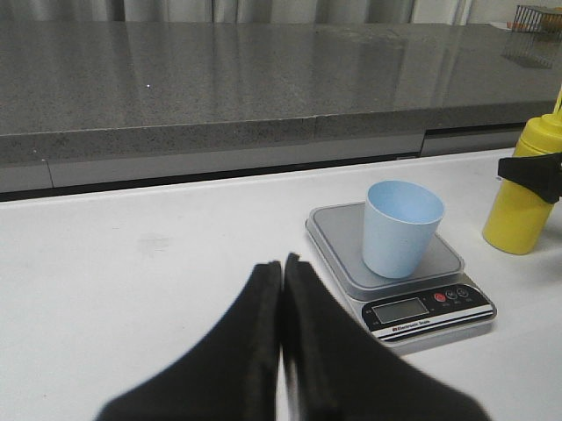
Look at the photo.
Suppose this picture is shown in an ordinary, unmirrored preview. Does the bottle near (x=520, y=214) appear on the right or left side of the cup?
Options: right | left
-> right
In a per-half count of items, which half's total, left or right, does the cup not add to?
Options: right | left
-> left
